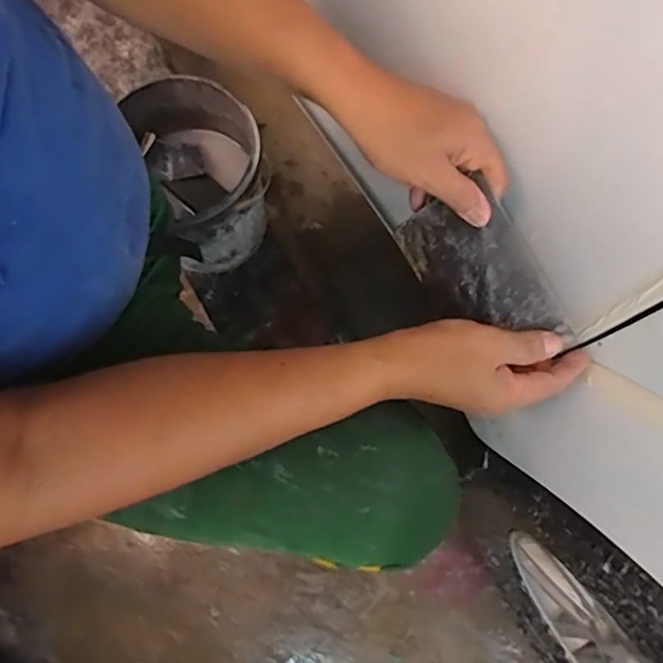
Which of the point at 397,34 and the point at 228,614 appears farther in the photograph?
the point at 228,614

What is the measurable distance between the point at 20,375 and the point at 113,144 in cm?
16.7

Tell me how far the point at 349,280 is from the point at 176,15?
111.9cm

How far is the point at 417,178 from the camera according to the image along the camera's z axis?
0.398 metres

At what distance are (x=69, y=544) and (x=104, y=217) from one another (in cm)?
116.6

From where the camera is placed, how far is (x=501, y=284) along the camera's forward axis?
445 millimetres

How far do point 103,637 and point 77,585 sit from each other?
123 mm

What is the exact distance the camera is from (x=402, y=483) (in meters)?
0.426

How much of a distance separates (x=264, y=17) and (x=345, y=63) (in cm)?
5.7

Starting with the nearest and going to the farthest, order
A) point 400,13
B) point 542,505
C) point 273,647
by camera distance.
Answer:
1. point 400,13
2. point 542,505
3. point 273,647

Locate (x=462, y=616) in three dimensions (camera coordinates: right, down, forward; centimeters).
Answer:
(28.2, 61.5, 128.3)

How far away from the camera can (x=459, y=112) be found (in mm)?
390

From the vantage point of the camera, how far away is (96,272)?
40.5 cm

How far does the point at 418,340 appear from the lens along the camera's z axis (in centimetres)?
41.6

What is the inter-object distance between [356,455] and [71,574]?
1.153 m

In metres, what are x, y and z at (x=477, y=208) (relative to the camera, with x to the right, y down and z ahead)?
(0.103, -0.087, 0.419)

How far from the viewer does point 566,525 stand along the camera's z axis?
720 mm

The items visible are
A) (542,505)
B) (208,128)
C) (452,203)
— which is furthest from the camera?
(208,128)

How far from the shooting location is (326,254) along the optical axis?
1492 millimetres

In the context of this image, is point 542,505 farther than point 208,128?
No

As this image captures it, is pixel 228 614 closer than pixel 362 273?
Yes

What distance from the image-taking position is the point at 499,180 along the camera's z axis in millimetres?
411

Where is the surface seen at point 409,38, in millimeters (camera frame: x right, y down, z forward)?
(61, -228, 462)
